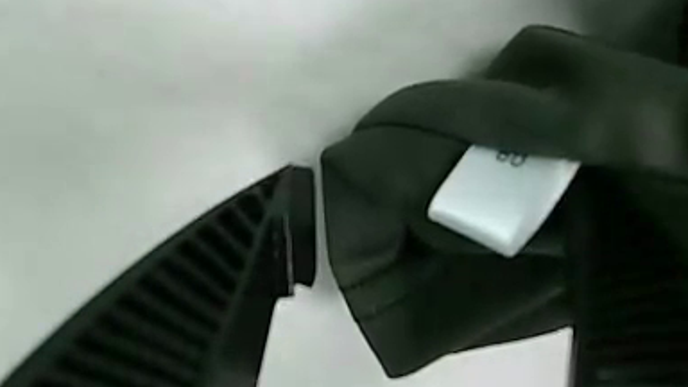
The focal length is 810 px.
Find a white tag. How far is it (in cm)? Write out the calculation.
Position in the image: (498, 190)
Endpoints: (454, 166), (548, 213)
Apparent size = √((548 − 454)² + (213 − 166)²) = 105 px
Real size ≈ 1.5 cm
Distance from the camera = focal length × real size / apparent size = 810 × 1.5 / 105 = 11.6 cm
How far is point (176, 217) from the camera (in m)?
0.162
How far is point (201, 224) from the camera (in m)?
0.114
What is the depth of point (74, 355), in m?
0.088
